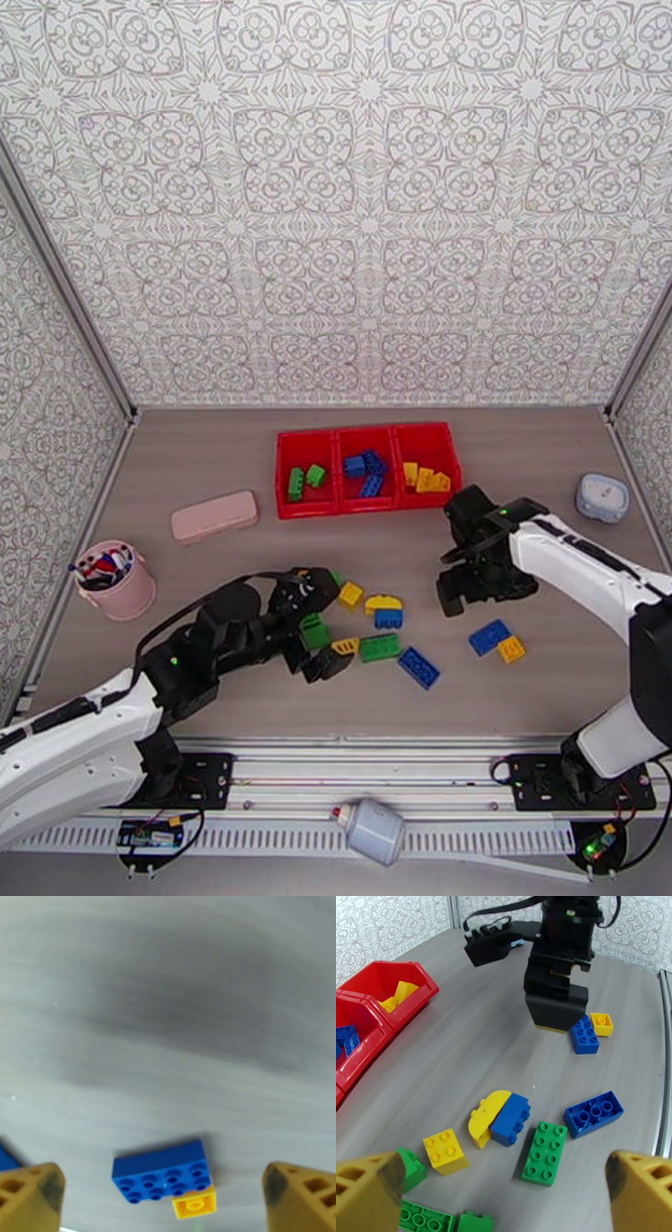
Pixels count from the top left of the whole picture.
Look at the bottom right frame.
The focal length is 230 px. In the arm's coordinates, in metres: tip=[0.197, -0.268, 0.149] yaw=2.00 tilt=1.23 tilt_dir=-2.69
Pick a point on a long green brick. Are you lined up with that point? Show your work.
Long green brick: pixel (545, 1153)
Spot straight below the gripper: (509, 1204)
Error right in the image ≈ 0.036 m
Error up in the image ≈ 0.047 m
Image right, in the arm's axes = (cos(yaw), sin(yaw)) = (cos(2.00), sin(2.00)) = (-0.416, 0.909)
Image up, in the arm's axes = (-sin(yaw), cos(yaw)) = (-0.909, -0.416)
Move = error right × image right + error up × image up = 0.036 × (-0.416, 0.909) + 0.047 × (-0.909, -0.416) = (-0.058, 0.013) m
New position = tip + move = (0.197, -0.268) + (-0.058, 0.013) = (0.139, -0.255) m
Distance to move = √((-0.058)² + 0.013²) = 0.059 m
Lined up (within 0.02 m)? 0.059 ≥ 0.02, so no
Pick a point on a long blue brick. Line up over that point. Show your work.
Long blue brick: pixel (593, 1113)
Spot straight below the gripper: (509, 1204)
Error right in the image ≈ 0.098 m
Error up in the image ≈ 0.092 m
Image right, in the arm's axes = (cos(yaw), sin(yaw)) = (cos(2.00), sin(2.00)) = (-0.416, 0.909)
Image up, in the arm's axes = (-sin(yaw), cos(yaw)) = (-0.909, -0.416)
Move = error right × image right + error up × image up = 0.098 × (-0.416, 0.909) + 0.092 × (-0.909, -0.416) = (-0.124, 0.051) m
New position = tip + move = (0.197, -0.268) + (-0.124, 0.051) = (0.073, -0.217) m
Distance to move = √((-0.124)² + 0.051²) = 0.134 m
Lined up before the move (within 0.02 m)? 0.134 ≥ 0.02, so no
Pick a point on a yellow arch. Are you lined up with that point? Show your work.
Yellow arch: pixel (486, 1117)
Spot straight below the gripper: (509, 1204)
Error right in the image ≈ -0.021 m
Error up in the image ≈ 0.084 m
Image right, in the arm's axes = (cos(yaw), sin(yaw)) = (cos(2.00), sin(2.00)) = (-0.416, 0.909)
Image up, in the arm's axes = (-sin(yaw), cos(yaw)) = (-0.909, -0.416)
Move = error right × image right + error up × image up = -0.021 × (-0.416, 0.909) + 0.084 × (-0.909, -0.416) = (-0.068, -0.054) m
New position = tip + move = (0.197, -0.268) + (-0.068, -0.054) = (0.129, -0.322) m
Distance to move = √((-0.068)² + (-0.054)²) = 0.087 m
Lined up (within 0.02 m)? 0.087 ≥ 0.02, so no
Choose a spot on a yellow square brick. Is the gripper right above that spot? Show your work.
Yellow square brick: pixel (445, 1150)
Spot straight below the gripper: (509, 1204)
Error right in the image ≈ -0.057 m
Error up in the image ≈ 0.045 m
Image right, in the arm's axes = (cos(yaw), sin(yaw)) = (cos(2.00), sin(2.00)) = (-0.416, 0.909)
Image up, in the arm's axes = (-sin(yaw), cos(yaw)) = (-0.909, -0.416)
Move = error right × image right + error up × image up = -0.057 × (-0.416, 0.909) + 0.045 × (-0.909, -0.416) = (-0.017, -0.071) m
New position = tip + move = (0.197, -0.268) + (-0.017, -0.071) = (0.180, -0.339) m
Distance to move = √((-0.017)² + (-0.071)²) = 0.073 m
Lined up (within 0.02 m)? 0.073 ≥ 0.02, so no
